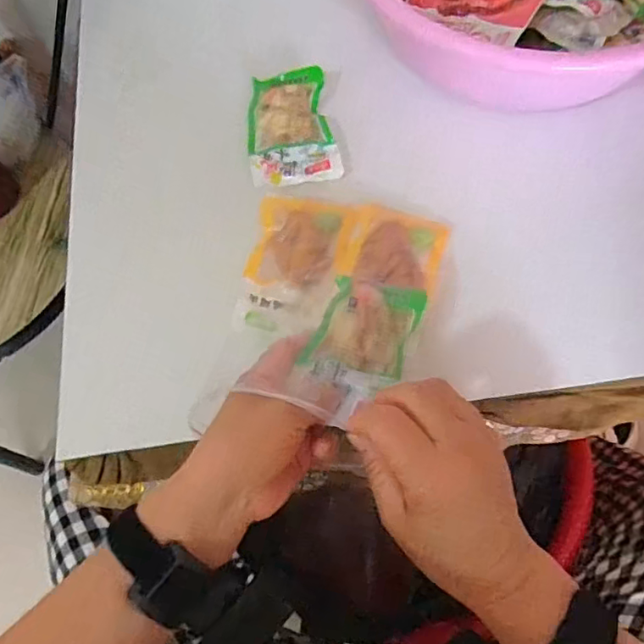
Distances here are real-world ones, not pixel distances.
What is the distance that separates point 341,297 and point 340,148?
0.192m

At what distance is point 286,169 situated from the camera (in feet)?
1.637

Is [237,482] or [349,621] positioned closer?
[237,482]

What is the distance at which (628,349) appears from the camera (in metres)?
0.431

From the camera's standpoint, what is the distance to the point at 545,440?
48.0 cm

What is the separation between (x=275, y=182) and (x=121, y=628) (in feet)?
1.168

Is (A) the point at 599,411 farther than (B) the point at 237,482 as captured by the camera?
Yes

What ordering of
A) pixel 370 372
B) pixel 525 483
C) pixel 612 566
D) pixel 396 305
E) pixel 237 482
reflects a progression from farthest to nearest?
pixel 525 483 > pixel 612 566 > pixel 396 305 > pixel 370 372 > pixel 237 482

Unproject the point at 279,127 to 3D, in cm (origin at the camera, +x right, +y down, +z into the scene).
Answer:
(-4.0, -18.0, 51.5)

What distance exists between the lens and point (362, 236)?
18.49 inches

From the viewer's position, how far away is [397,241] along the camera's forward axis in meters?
0.468

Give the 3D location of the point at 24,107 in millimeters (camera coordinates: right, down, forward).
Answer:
(-356, -257, 667)

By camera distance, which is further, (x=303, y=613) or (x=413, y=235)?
(x=303, y=613)

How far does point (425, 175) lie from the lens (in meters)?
0.517

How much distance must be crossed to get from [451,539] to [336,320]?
0.161 metres

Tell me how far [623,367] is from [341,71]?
0.383m

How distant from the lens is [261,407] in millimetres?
319

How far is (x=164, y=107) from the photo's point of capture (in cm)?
54.4

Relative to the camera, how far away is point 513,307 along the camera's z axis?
453 mm

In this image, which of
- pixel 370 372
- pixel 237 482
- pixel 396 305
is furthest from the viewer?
pixel 396 305

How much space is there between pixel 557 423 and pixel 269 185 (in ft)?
1.016

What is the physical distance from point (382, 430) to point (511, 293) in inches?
8.94

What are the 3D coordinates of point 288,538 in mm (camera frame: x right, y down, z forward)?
(-34, 223, 573)
